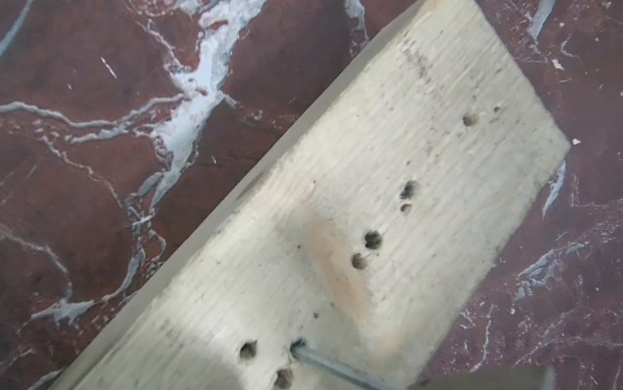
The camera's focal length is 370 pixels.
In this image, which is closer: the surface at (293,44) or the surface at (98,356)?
The surface at (98,356), I think.
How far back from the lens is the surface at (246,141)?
Somewhere near 14.8 centimetres.
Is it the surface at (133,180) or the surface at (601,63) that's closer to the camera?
It looks like the surface at (133,180) is nearer.
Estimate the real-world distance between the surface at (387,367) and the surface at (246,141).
9.0 centimetres
